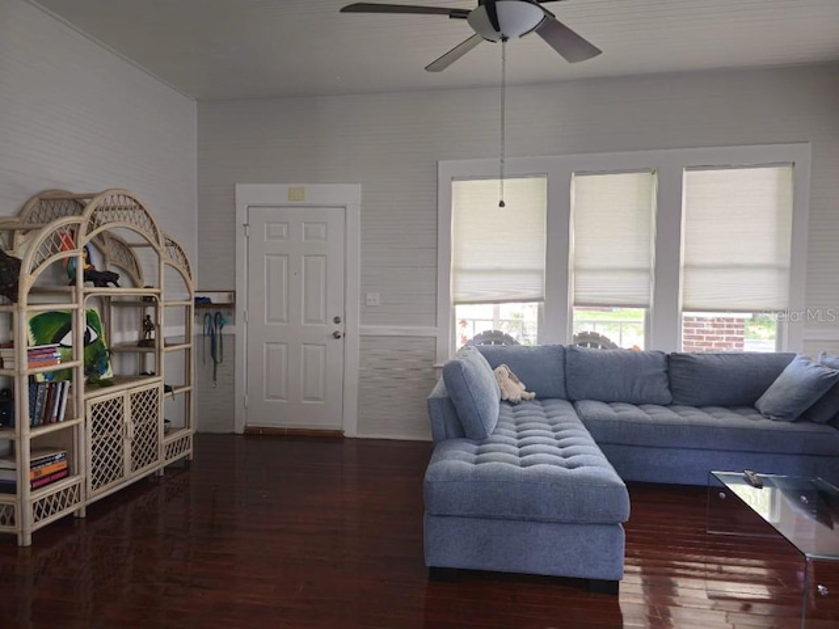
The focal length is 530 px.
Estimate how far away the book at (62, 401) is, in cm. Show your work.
Endpoints: (63, 380), (59, 421)
Physical span: about 23.1 cm
Span in pixels = sqrt((63 - 59)^2 + (421 - 380)^2) = 41 px
Depth = focal length * physical span / span in pixels = 530 * 23.1 / 41 = 298.6 cm
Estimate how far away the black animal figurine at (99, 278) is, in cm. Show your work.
Endpoints: (83, 275), (119, 282)
Physical span: about 23.7 cm
Span in pixels = sqrt((119 - 83)^2 + (282 - 275)^2) = 37 px
Depth = focal length * physical span / span in pixels = 530 * 23.7 / 37 = 339.5 cm
